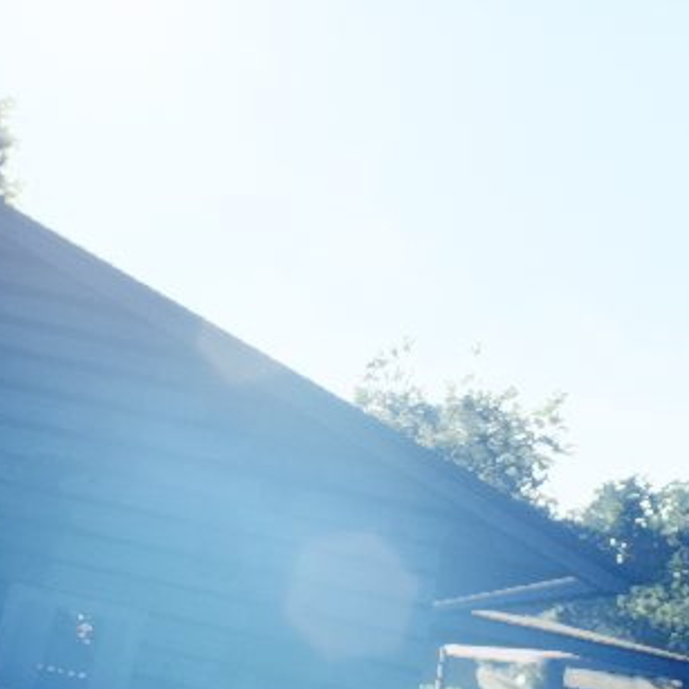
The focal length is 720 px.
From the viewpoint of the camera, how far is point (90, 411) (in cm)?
558

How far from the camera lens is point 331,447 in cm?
567

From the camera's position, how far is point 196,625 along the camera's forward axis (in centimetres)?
503

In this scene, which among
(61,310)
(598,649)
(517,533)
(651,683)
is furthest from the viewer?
(651,683)

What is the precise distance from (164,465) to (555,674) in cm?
1226

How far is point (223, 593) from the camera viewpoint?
16.9 feet

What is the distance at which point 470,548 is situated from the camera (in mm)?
5465

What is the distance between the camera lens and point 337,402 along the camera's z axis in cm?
518

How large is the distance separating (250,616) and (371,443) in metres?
1.58

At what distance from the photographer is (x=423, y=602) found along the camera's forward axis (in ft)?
17.3

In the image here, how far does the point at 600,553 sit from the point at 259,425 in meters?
2.68

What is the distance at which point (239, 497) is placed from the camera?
17.8 ft

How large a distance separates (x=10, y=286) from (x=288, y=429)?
2.63m

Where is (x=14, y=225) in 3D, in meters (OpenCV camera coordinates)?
(-2.56, -0.89, 5.57)

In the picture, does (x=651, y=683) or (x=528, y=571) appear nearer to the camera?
(x=528, y=571)

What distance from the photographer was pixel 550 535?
16.3 feet

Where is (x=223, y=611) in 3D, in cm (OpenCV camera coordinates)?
(-90, 201, 509)

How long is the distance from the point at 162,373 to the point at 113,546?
1.44 meters

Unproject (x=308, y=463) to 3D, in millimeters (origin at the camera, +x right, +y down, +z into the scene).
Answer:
(-289, 969, 5596)

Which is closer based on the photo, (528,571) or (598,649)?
(528,571)

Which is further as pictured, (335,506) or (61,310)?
(61,310)

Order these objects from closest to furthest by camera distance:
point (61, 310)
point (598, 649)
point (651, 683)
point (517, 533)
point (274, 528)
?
point (517, 533) < point (274, 528) < point (61, 310) < point (598, 649) < point (651, 683)

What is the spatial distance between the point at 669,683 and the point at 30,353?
6383 centimetres
